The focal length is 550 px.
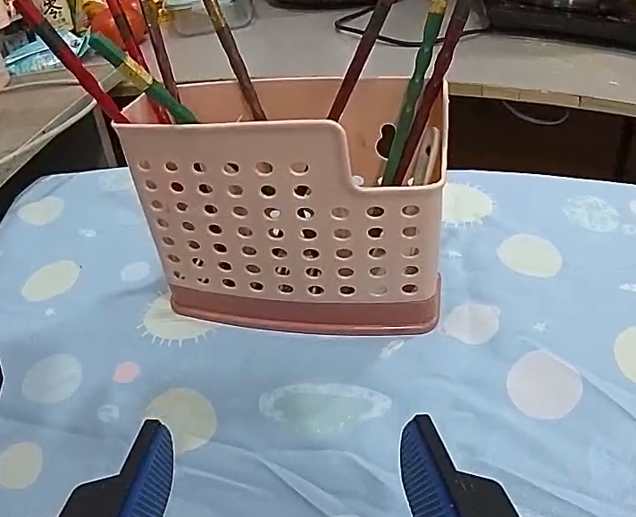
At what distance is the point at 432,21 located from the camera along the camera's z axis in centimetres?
28.6

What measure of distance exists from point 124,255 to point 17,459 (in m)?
0.197

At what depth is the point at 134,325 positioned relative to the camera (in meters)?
0.373

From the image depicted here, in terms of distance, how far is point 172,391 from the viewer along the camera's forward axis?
32.4 centimetres

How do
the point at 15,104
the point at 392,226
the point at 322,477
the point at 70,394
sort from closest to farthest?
1. the point at 322,477
2. the point at 392,226
3. the point at 70,394
4. the point at 15,104

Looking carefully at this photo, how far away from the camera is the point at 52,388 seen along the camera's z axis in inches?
13.01

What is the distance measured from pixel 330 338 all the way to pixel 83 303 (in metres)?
0.195

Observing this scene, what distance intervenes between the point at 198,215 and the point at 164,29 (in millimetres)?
695

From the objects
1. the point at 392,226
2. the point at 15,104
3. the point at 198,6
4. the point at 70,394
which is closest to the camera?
the point at 392,226

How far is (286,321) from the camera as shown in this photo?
356 mm

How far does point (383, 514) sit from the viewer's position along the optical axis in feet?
0.823

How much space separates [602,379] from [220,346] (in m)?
0.242

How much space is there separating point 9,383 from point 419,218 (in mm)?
292

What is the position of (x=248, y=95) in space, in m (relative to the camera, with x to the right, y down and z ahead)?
(-0.041, -0.099, 0.322)

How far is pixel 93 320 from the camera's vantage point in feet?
1.249

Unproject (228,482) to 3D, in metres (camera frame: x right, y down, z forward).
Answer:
(-0.047, 0.118, 0.272)

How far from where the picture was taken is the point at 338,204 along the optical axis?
0.966 feet

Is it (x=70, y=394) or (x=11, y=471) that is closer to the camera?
(x=11, y=471)

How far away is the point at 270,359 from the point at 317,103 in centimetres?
15.9

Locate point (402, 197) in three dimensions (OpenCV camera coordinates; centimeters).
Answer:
(4.4, -3.2, 28.9)

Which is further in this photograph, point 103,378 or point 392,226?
point 103,378

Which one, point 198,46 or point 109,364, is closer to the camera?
point 109,364

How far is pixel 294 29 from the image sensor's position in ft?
2.576
